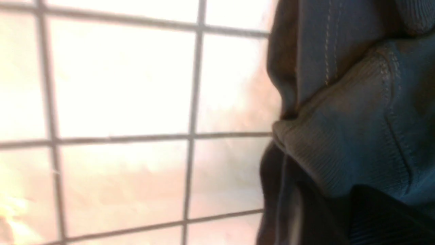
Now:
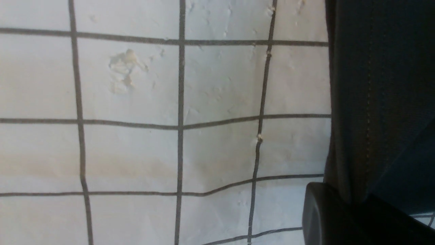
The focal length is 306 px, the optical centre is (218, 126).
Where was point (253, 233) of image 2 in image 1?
out of view
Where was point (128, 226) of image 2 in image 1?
out of view
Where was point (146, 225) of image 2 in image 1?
out of view
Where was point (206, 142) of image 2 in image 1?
out of view
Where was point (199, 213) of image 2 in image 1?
out of view
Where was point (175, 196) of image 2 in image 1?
out of view
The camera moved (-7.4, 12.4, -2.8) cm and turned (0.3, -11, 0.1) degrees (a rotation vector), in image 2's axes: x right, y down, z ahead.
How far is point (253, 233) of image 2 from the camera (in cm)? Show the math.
Same point in image 1: out of view, so can't triangulate
Depth ≈ 19.7 cm
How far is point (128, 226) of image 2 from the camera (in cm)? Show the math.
Same point in image 1: out of view, so can't triangulate
Depth ≈ 17.6 cm
